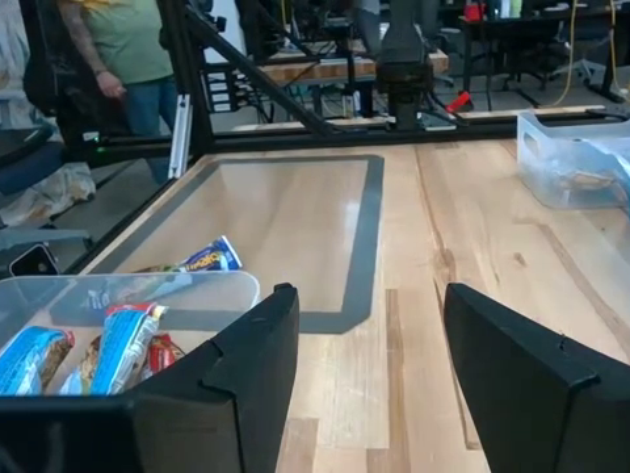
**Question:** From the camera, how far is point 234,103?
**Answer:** 1887 mm

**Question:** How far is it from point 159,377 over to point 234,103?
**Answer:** 1949 mm

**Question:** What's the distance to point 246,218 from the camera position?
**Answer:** 533 mm

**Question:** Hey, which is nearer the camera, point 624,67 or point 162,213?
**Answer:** Point 162,213

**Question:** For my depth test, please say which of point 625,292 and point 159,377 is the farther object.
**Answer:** Point 625,292

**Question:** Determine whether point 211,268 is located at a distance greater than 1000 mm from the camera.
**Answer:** No

